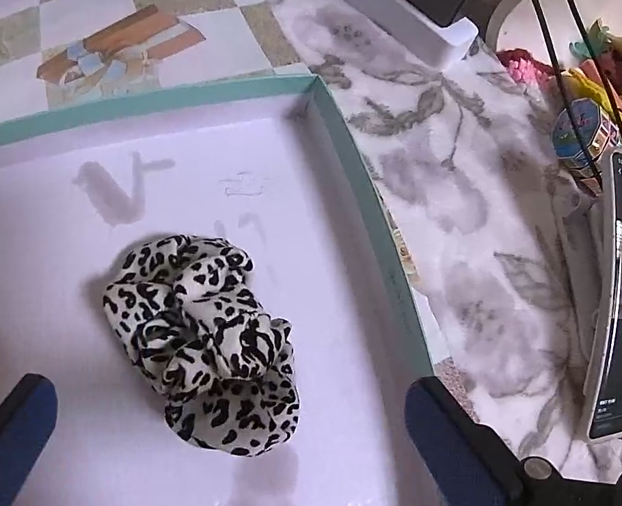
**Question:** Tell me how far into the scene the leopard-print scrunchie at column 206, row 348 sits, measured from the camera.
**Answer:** 133 millimeters.

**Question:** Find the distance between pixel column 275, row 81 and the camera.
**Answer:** 193 millimeters.

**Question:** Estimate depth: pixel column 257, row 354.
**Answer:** 136 millimeters.

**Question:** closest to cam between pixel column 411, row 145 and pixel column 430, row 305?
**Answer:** Pixel column 430, row 305.

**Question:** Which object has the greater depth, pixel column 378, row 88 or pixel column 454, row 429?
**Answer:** Pixel column 378, row 88.

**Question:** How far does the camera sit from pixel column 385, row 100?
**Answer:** 244 millimeters.

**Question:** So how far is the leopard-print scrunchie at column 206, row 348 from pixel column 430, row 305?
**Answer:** 116 millimeters.

